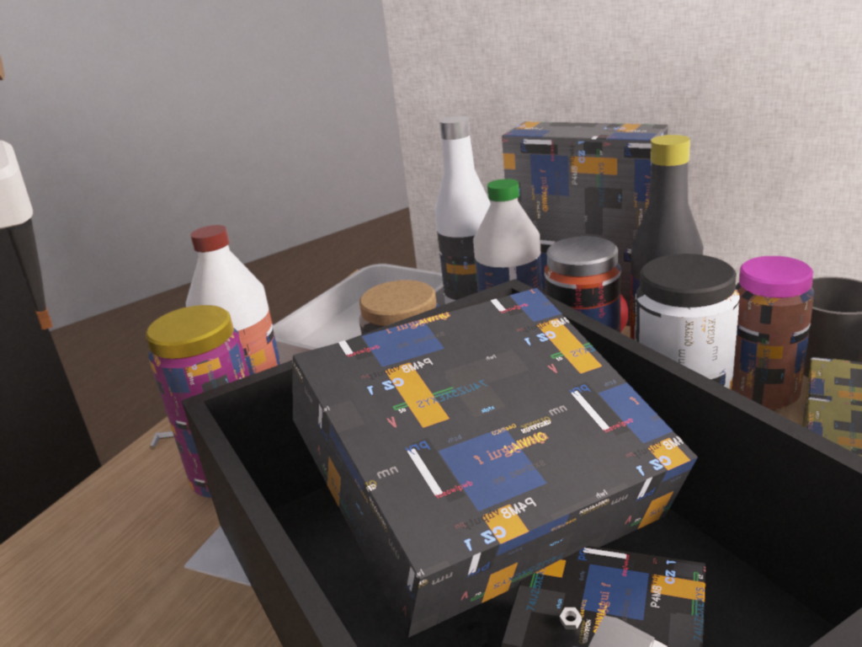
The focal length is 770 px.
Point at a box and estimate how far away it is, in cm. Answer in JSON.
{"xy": [481, 451], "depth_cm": 44.4}
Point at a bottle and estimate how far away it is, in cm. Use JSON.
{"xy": [458, 210], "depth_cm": 79.4}
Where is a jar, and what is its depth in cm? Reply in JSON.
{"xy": [772, 329], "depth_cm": 63.2}
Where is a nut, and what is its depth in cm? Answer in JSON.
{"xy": [573, 613], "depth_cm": 41.7}
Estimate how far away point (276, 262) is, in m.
3.378
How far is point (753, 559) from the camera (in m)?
0.509
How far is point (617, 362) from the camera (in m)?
0.569
